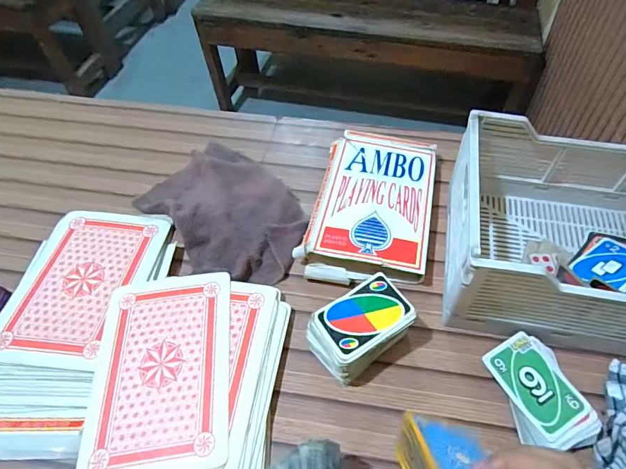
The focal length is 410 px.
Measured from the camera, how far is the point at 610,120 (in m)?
0.794

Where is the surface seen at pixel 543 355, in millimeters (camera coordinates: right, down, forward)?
(218, 115, 370)

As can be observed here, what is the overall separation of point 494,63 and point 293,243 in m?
1.260

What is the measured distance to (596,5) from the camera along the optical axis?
37.84 inches

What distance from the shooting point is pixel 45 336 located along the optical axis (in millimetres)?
418

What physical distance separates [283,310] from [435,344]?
15.9 centimetres

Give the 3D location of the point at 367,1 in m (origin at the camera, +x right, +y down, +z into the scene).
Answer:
(0.186, -0.784, 1.365)

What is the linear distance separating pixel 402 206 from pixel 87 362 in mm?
360

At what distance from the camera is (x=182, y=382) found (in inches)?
15.10

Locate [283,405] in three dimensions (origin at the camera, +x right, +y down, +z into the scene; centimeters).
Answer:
(-2.6, 15.8, 38.1)

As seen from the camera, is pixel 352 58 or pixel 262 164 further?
pixel 352 58

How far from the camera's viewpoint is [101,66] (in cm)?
204.9

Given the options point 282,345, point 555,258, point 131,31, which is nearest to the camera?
point 282,345

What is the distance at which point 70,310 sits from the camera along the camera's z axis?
1.436ft

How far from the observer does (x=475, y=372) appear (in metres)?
0.386

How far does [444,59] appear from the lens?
1415mm

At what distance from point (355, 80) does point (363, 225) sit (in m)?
1.293

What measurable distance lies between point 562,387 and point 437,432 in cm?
15.6

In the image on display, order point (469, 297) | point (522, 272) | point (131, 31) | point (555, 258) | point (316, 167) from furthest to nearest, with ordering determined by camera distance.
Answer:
1. point (131, 31)
2. point (316, 167)
3. point (555, 258)
4. point (469, 297)
5. point (522, 272)

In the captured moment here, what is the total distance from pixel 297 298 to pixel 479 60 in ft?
4.269

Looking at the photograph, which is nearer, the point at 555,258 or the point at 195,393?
the point at 195,393

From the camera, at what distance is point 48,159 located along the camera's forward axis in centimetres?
65.9

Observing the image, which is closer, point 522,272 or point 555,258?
point 522,272
